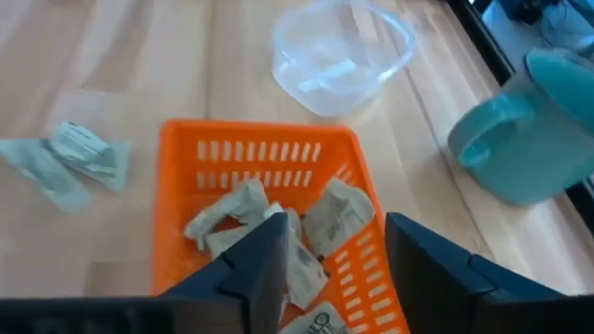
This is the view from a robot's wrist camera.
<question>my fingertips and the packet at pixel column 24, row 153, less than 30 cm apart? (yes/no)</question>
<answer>Yes.</answer>
